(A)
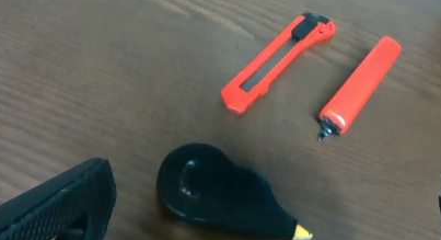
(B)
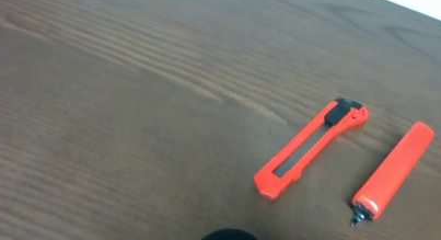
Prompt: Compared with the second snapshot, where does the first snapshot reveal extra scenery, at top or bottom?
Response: Bottom

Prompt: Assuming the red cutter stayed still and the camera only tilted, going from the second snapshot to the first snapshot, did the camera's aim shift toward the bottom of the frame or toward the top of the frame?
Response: Toward the bottom of the frame

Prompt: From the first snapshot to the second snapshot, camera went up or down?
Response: Up

